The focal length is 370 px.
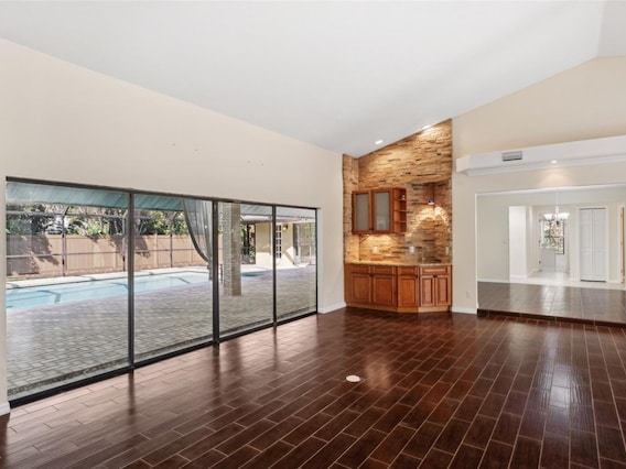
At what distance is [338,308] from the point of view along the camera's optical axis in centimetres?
779

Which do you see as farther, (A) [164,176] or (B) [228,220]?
(B) [228,220]

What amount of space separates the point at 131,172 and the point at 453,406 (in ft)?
13.3

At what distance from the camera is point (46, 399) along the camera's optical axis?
358 centimetres

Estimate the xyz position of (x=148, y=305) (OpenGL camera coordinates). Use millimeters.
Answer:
(-3241, -1400, -7393)

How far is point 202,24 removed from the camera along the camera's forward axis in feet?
11.5

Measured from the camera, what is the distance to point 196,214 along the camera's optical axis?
5.46 meters

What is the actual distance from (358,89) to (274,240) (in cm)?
279

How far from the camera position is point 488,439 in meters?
2.78

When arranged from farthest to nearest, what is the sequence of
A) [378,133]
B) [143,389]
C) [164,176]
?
[378,133] > [164,176] > [143,389]

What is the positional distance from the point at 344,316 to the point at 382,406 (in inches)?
148

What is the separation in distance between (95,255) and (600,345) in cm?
673

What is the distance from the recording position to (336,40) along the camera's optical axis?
4.13 m

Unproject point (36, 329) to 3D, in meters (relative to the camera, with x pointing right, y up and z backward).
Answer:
(-4.20, -1.45, -5.74)

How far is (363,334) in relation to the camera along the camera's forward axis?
578 centimetres

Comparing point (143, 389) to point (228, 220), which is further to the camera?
point (228, 220)

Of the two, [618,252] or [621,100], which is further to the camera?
[618,252]

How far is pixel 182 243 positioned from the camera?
5537 mm

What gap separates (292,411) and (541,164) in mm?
5893

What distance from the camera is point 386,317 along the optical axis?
6.95 m

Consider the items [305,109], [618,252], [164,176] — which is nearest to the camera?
[164,176]

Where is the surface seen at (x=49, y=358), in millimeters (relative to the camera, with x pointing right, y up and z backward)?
(-3198, -1503, -4564)

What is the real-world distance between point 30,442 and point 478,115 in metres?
7.81
